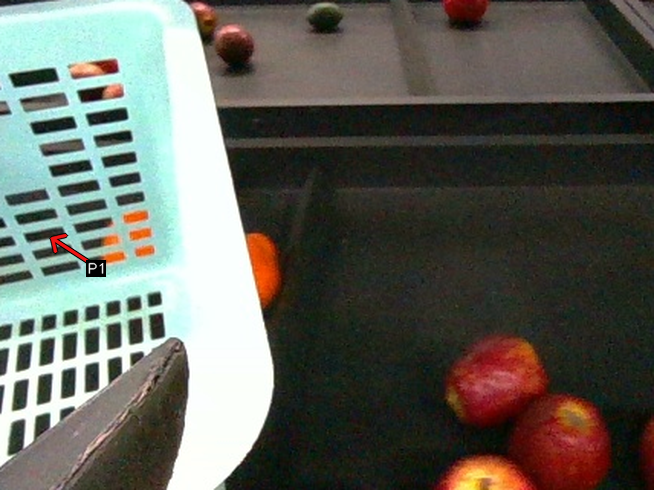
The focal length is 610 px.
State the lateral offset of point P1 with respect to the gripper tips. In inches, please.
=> Left by 8.9 inches
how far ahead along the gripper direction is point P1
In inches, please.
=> 10.2 inches
